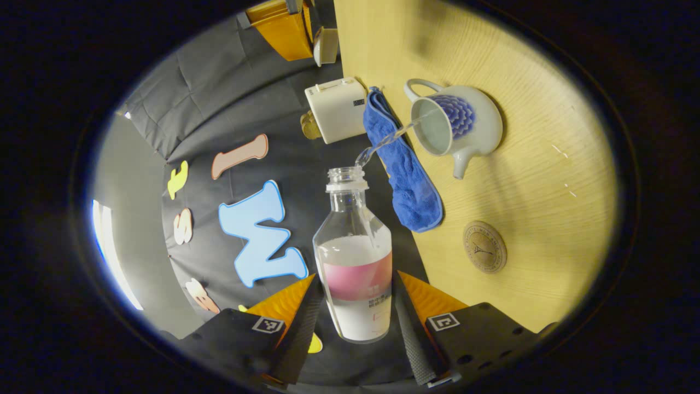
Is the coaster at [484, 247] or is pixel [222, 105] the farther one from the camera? My answer is pixel [222, 105].
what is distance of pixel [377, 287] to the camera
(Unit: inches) That's 4.3 inches.
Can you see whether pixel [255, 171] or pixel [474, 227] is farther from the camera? Pixel [255, 171] is the more distant one.
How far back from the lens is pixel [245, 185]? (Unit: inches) I'd estimate 23.3 inches.
